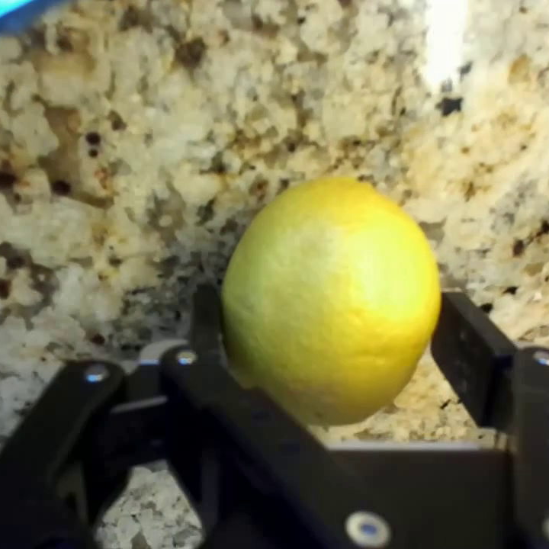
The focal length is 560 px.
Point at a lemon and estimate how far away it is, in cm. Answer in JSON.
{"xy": [333, 275], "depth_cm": 13.2}
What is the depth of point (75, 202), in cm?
16.3
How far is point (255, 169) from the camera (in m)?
0.168
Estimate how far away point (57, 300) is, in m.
0.174
